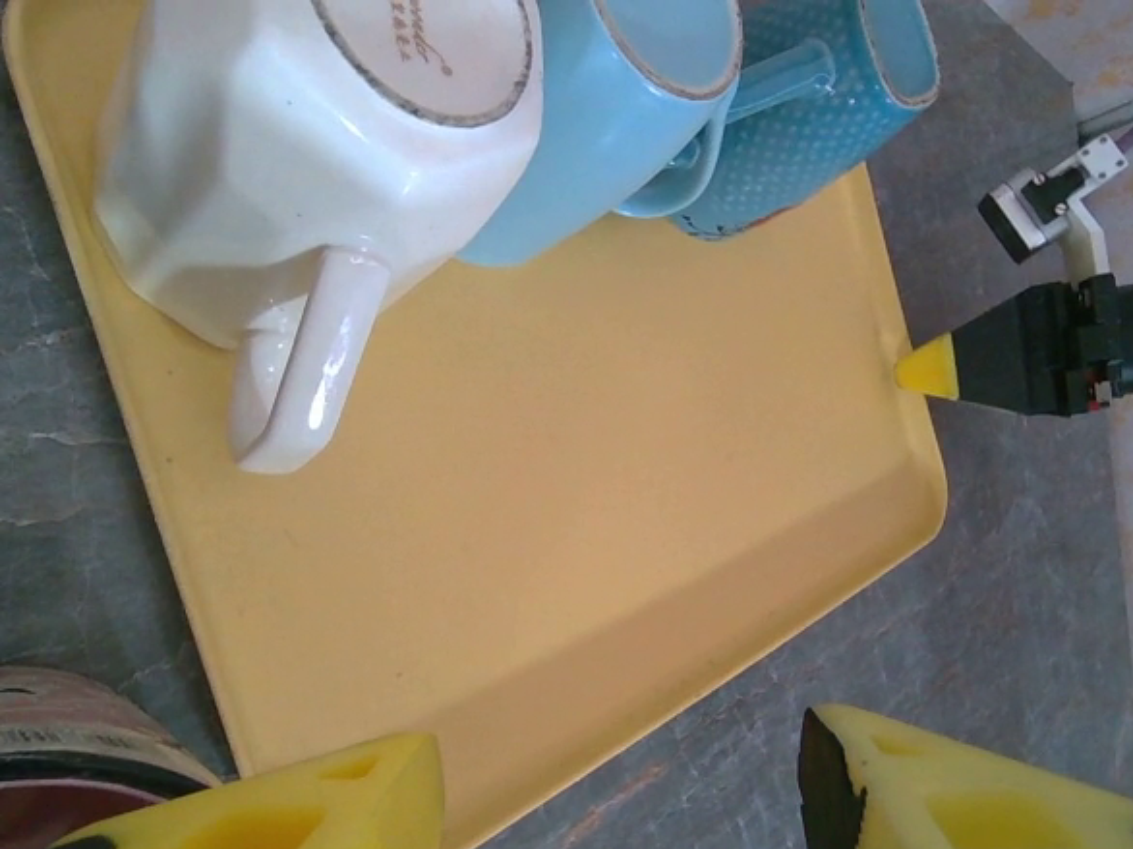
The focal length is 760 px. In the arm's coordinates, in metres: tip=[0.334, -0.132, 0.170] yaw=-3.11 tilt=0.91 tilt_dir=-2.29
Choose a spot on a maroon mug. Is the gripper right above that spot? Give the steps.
Maroon mug: at (68, 728)
Spot straight below the gripper: (255, 664)
Offset right in the image ≈ -0.051 m
Offset up in the image ≈ 0.001 m
Image right, in the arm's axes = (cos(yaw), sin(yaw)) = (cos(-3.11), sin(-3.11)) = (-1.000, -0.032)
Image up, in the arm's axes = (-sin(yaw), cos(yaw)) = (0.032, -1.000)
Move = offset right × image right + offset up × image up = -0.051 × (-1.000, -0.032) + 0.001 × (0.032, -1.000) = (0.051, 0.001) m
Target = tip + move = (0.334, -0.132) + (0.051, 0.001) = (0.385, -0.131) m
Distance to move = √(0.051² + 0.001²) = 0.051 m
Lined up (within 0.02 m)? 0.051 ≥ 0.02, so no
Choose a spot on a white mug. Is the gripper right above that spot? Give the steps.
White mug: at (329, 146)
Spot straight below the gripper: (255, 664)
Offset right in the image ≈ -0.022 m, after correcting for the viewing angle (in raw pixels, the point is right of the landing spot)
Offset up in the image ≈ 0.097 m
Image right, in the arm's axes = (cos(yaw), sin(yaw)) = (cos(-3.11), sin(-3.11)) = (-1.000, -0.032)
Image up, in the arm's axes = (-sin(yaw), cos(yaw)) = (0.032, -1.000)
Move = offset right × image right + offset up × image up = -0.022 × (-1.000, -0.032) + 0.097 × (0.032, -1.000) = (0.025, -0.096) m
Target = tip + move = (0.334, -0.132) + (0.025, -0.096) = (0.359, -0.228) m
Distance to move = √(0.025² + (-0.096)²) = 0.099 m
Lined up (within 0.02 m)? 0.099 ≥ 0.02, so no
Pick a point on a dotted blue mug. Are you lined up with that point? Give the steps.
Dotted blue mug: at (813, 117)
Spot straight below the gripper: (255, 664)
Offset right in the image ≈ 0.153 m
Offset up in the image ≈ 0.187 m
Image right, in the arm's axes = (cos(yaw), sin(yaw)) = (cos(-3.11), sin(-3.11)) = (-1.000, -0.032)
Image up, in the arm's axes = (-sin(yaw), cos(yaw)) = (0.032, -1.000)
Move = offset right × image right + offset up × image up = 0.153 × (-1.000, -0.032) + 0.187 × (0.032, -1.000) = (-0.147, -0.192) m
Target = tip + move = (0.334, -0.132) + (-0.147, -0.192) = (0.187, -0.324) m
Distance to move = √((-0.147)² + (-0.192)²) = 0.242 m
Lined up (within 0.02 m)? 0.242 ≥ 0.02, so no
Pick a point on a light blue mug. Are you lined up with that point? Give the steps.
Light blue mug: at (600, 117)
Spot straight below the gripper: (255, 664)
Offset right in the image ≈ 0.049 m
Offset up in the image ≈ 0.140 m
Image right, in the arm's axes = (cos(yaw), sin(yaw)) = (cos(-3.11), sin(-3.11)) = (-1.000, -0.032)
Image up, in the arm's axes = (-sin(yaw), cos(yaw)) = (0.032, -1.000)
Move = offset right × image right + offset up × image up = 0.049 × (-1.000, -0.032) + 0.140 × (0.032, -1.000) = (-0.045, -0.142) m
Target = tip + move = (0.334, -0.132) + (-0.045, -0.142) = (0.289, -0.274) m
Distance to move = √((-0.045)² + (-0.142)²) = 0.149 m
Lined up (within 0.02 m)? 0.149 ≥ 0.02, so no
